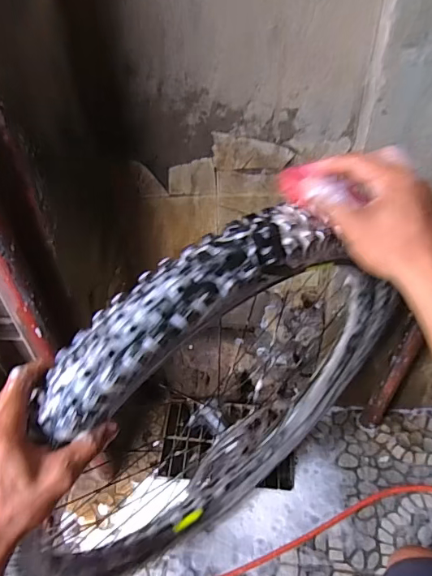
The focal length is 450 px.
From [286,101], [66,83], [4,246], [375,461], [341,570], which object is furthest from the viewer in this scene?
[375,461]

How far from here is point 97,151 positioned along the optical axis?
2.398 ft

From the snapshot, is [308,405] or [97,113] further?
[308,405]

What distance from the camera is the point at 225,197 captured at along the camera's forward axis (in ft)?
2.694

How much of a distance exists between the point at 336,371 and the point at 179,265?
541mm

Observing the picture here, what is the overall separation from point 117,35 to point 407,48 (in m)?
0.373

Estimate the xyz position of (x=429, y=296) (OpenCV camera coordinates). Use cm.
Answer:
(16.6, 0.8, 36.7)

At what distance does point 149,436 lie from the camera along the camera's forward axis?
40.20 inches

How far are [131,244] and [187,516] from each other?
20.12 inches

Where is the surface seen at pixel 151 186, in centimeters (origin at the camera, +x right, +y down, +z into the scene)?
(-11.3, -17.5, 80.1)

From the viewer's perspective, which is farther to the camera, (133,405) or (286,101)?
(133,405)

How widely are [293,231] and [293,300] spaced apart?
516 millimetres

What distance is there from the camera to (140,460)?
0.965 m

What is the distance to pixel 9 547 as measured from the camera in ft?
1.005

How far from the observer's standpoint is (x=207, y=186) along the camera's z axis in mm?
806

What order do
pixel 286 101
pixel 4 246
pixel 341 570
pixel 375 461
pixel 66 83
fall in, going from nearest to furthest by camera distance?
pixel 4 246
pixel 66 83
pixel 286 101
pixel 341 570
pixel 375 461

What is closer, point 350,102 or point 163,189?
point 350,102

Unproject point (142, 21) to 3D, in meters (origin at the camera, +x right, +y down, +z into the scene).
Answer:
(-0.101, -0.356, 0.643)

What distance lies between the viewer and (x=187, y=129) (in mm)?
739

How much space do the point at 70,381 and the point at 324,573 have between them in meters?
0.710

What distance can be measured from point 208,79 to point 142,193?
0.213 metres

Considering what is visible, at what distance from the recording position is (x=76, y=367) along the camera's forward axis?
1.164ft

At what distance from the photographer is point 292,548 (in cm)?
83.3
